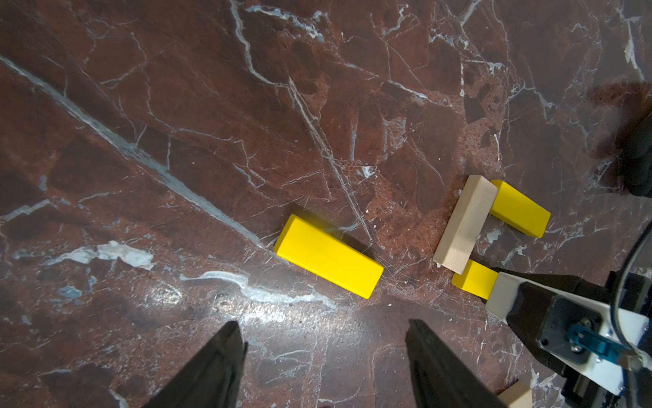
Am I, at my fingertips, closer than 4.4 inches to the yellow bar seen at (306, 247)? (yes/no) yes
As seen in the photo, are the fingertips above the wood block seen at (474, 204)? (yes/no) no
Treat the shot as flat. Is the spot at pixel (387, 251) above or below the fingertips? above
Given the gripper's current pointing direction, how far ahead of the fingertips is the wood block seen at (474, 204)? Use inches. 5.3 inches
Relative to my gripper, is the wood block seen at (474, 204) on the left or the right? right
